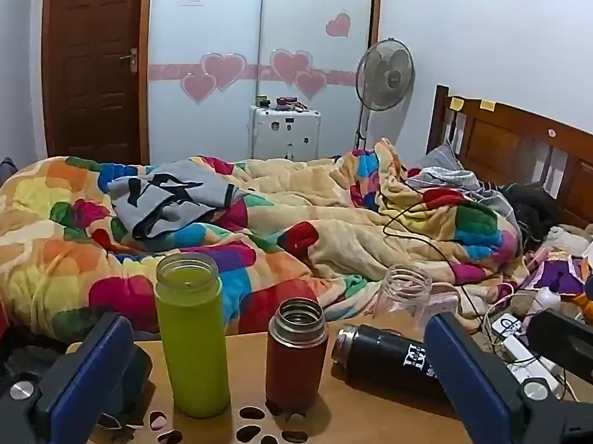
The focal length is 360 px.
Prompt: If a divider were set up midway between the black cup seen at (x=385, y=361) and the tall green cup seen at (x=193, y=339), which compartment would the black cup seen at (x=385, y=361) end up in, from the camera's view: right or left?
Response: right

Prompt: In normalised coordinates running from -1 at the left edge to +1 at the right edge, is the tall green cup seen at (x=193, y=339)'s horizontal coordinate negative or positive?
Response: negative

